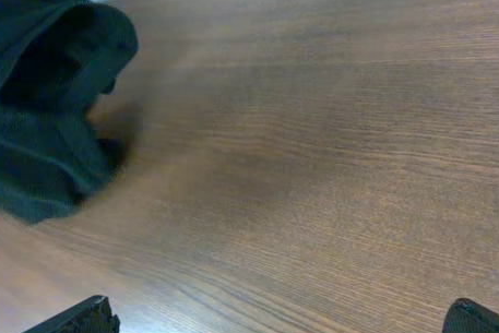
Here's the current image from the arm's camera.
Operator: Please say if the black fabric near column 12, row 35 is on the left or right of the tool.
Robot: left
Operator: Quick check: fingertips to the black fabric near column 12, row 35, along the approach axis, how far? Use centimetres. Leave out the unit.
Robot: 22.0
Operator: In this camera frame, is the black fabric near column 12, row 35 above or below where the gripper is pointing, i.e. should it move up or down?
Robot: up
